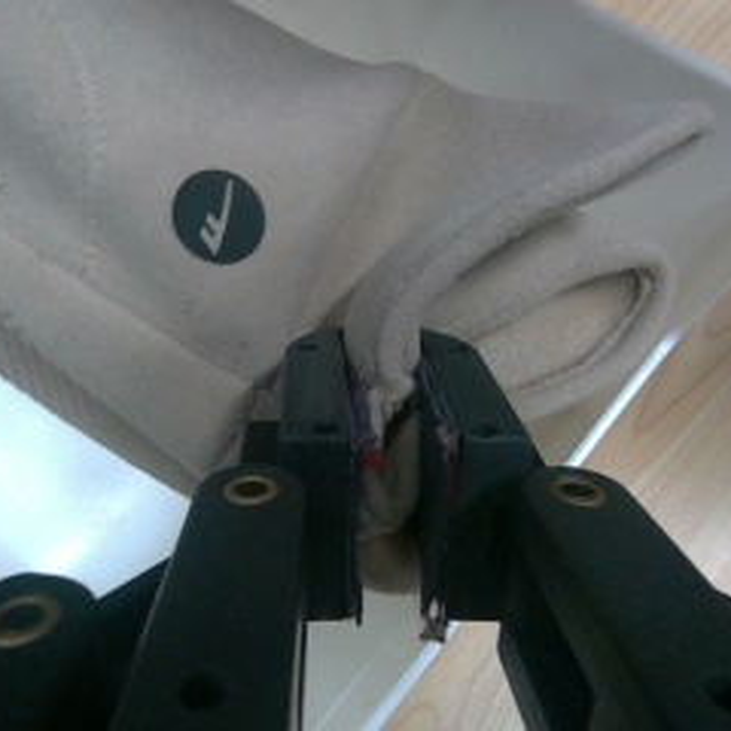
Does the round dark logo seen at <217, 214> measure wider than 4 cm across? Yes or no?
no
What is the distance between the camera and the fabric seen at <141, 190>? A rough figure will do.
~13 cm
